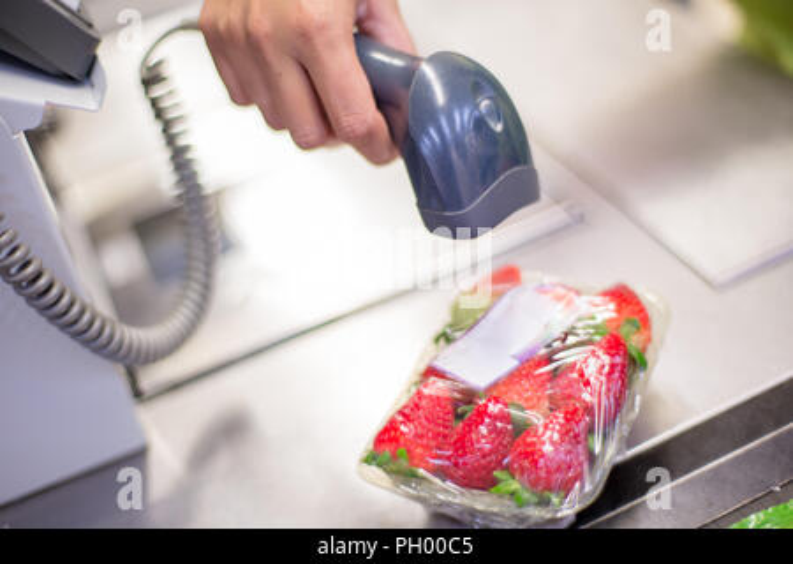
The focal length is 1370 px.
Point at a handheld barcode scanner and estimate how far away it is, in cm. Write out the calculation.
Location: (453, 138)
Edges: (358, 34), (504, 217)
Apparent span = √((504 - 358)² + (217 - 34)²) = 234 px
True span ≈ 11.5 cm
Depth = focal length · true span / apparent span = 1370 · 11.5 / 234 = 67.3 cm
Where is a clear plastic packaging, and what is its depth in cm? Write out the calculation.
Location: (518, 402)
Edges: (402, 494), (652, 296)
Apparent span = √((652 - 402)² + (494 - 296)²) = 319 px
True span ≈ 16.5 cm
Depth = focal length · true span / apparent span = 1370 · 16.5 / 319 = 70.9 cm
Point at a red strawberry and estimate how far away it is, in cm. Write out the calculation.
Location: (480, 445)
Edges: (462, 485), (499, 399)
Apparent span = √((499 - 462)² + (485 - 399)²) = 94 px
True span ≈ 4.7 cm
Depth = focal length · true span / apparent span = 1370 · 4.7 / 94 = 68.5 cm
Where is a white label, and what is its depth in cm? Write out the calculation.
Location: (506, 337)
Edges: (448, 374), (568, 302)
Apparent span = √((568 - 448)² + (374 - 302)²) = 140 px
True span ≈ 7.5 cm
Depth = focal length · true span / apparent span = 1370 · 7.5 / 140 = 73.4 cm
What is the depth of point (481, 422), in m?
0.696
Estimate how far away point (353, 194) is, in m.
0.949
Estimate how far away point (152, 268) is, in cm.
92.6
